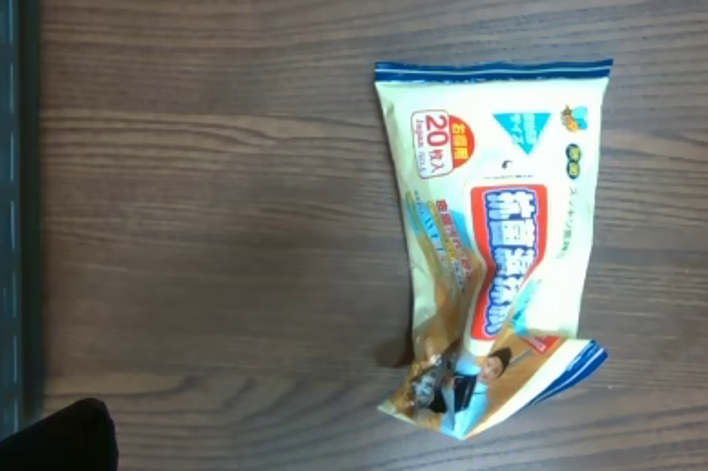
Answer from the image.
Query: Which half of the photo would a careless crop have to discard to lose the snack pouch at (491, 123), right or left?
Result: Right.
Query: If a plan requires the snack pouch to be right of the gripper in the camera view, is that requirement met?
Result: Yes.
